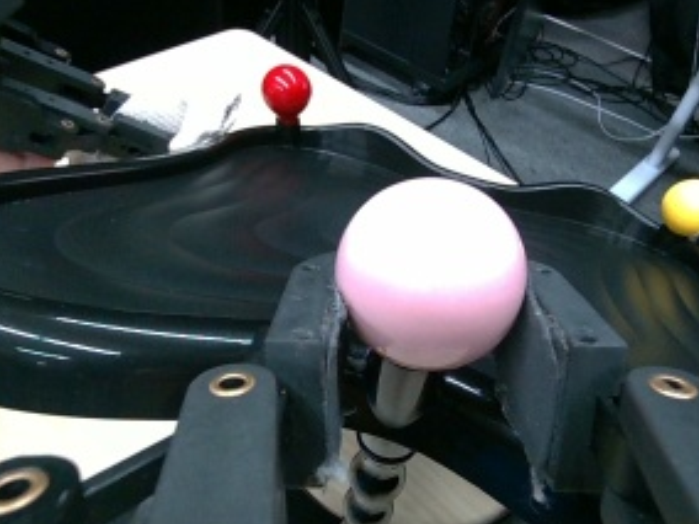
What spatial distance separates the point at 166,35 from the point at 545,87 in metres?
1.272

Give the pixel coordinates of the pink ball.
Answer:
(429, 271)

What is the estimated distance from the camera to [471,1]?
1.585m

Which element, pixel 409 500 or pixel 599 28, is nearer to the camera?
pixel 409 500

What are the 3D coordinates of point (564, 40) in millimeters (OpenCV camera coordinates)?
(853, -878, 2077)

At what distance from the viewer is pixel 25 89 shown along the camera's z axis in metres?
0.237

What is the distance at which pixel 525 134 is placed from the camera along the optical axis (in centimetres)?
169.1

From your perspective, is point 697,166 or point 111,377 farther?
point 697,166

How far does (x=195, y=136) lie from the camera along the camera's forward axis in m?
0.309

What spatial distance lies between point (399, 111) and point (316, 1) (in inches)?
16.10

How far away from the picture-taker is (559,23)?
204.8 centimetres

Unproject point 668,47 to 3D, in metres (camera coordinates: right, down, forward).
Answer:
(1.070, -0.720, 1.740)

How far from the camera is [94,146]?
0.264m

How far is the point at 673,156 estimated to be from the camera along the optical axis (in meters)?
1.601

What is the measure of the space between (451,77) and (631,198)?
0.660 meters

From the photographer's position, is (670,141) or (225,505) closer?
(225,505)

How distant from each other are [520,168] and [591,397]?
5.249 feet

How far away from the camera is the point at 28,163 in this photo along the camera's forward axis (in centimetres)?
25.4
